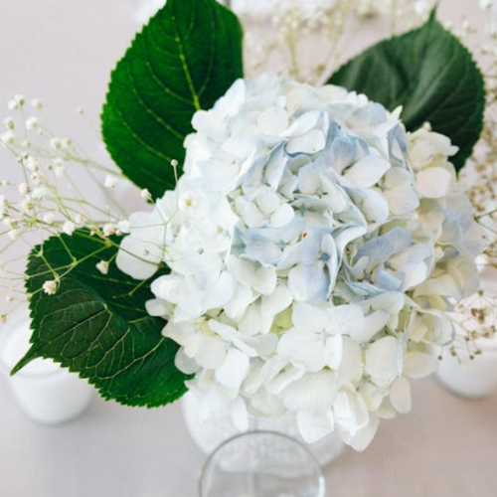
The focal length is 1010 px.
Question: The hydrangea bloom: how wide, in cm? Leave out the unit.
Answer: 16.5

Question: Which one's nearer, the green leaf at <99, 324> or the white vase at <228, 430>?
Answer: green leaf

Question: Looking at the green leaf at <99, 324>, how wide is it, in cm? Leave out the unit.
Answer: 9.7

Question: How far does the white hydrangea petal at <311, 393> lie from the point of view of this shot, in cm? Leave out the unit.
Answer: 47.2

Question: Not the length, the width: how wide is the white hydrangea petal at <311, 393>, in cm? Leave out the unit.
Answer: 2.5

